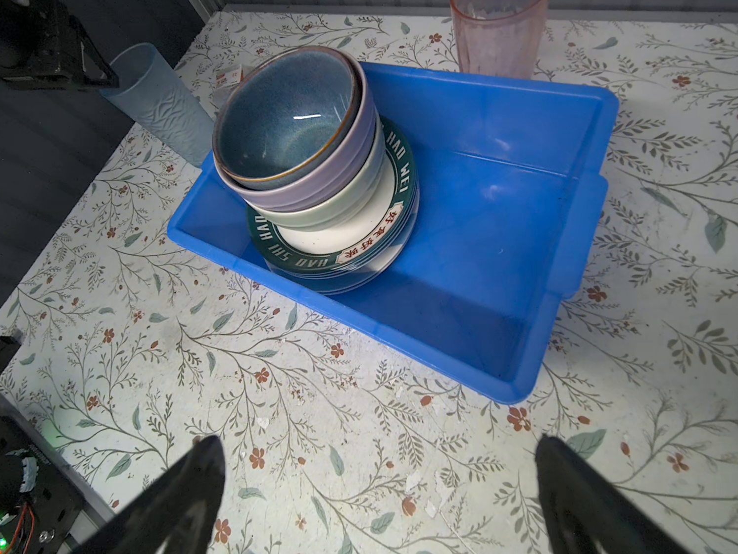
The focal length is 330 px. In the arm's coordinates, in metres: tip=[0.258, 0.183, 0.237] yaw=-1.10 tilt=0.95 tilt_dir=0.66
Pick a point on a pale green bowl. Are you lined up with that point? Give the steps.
Pale green bowl: pixel (351, 206)
Where the gripper would land if lowered vertically: (446, 443)
Error right in the picture ~ -0.063 m
Error up in the picture ~ 0.187 m
Picture right, in the arm's axes = (cos(yaw), sin(yaw)) = (cos(-1.10), sin(-1.10)) = (0.454, -0.891)
Picture up, in the arm's axes = (-sin(yaw), cos(yaw)) = (0.891, 0.454)
Move = error right * picture right + error up * picture up = -0.063 * (0.454, -0.891) + 0.187 * (0.891, 0.454) = (0.138, 0.141) m
Target = tip + move = (0.258, 0.183) + (0.138, 0.141) = (0.396, 0.324) m
Length of the move = sqrt(0.138**2 + 0.141**2) = 0.197 m
Lined up (within 0.02 m)? 0.197 >= 0.02, so no
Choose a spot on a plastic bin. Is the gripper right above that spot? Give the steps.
Plastic bin: pixel (489, 283)
Where the gripper would land if lowered vertically: (446, 443)
Error right in the picture ~ 0.055 m
Error up in the picture ~ 0.130 m
Picture right, in the arm's axes = (cos(yaw), sin(yaw)) = (cos(-1.10), sin(-1.10)) = (0.454, -0.891)
Picture up, in the arm's axes = (-sin(yaw), cos(yaw)) = (0.891, 0.454)
Move = error right * picture right + error up * picture up = 0.055 * (0.454, -0.891) + 0.130 * (0.891, 0.454) = (0.141, 0.010) m
Target = tip + move = (0.258, 0.183) + (0.141, 0.010) = (0.399, 0.193) m
Length of the move = sqrt(0.141**2 + 0.010**2) = 0.141 m
Lined up (within 0.02 m)? 0.141 >= 0.02, so no
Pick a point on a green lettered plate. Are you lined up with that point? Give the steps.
Green lettered plate: pixel (316, 263)
Where the gripper would land if lowered vertically: (446, 443)
Error right in the picture ~ -0.112 m
Error up in the picture ~ 0.155 m
Picture right, in the arm's axes = (cos(yaw), sin(yaw)) = (cos(-1.10), sin(-1.10)) = (0.454, -0.891)
Picture up, in the arm's axes = (-sin(yaw), cos(yaw)) = (0.891, 0.454)
Move = error right * picture right + error up * picture up = -0.112 * (0.454, -0.891) + 0.155 * (0.891, 0.454) = (0.087, 0.170) m
Target = tip + move = (0.258, 0.183) + (0.087, 0.170) = (0.345, 0.353) m
Length of the move = sqrt(0.087**2 + 0.170**2) = 0.191 m
Lined up (within 0.02 m)? 0.191 >= 0.02, so no
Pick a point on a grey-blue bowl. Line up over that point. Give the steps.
Grey-blue bowl: pixel (284, 120)
Where the gripper would land if lowered vertically: (446, 443)
Error right in the picture ~ -0.134 m
Error up in the picture ~ 0.290 m
Picture right, in the arm's axes = (cos(yaw), sin(yaw)) = (cos(-1.10), sin(-1.10)) = (0.454, -0.891)
Picture up, in the arm's axes = (-sin(yaw), cos(yaw)) = (0.891, 0.454)
Move = error right * picture right + error up * picture up = -0.134 * (0.454, -0.891) + 0.290 * (0.891, 0.454) = (0.198, 0.251) m
Target = tip + move = (0.258, 0.183) + (0.198, 0.251) = (0.456, 0.434) m
Length of the move = sqrt(0.198**2 + 0.251**2) = 0.320 m
Lined up before the move (within 0.02 m)? 0.320 >= 0.02, so no
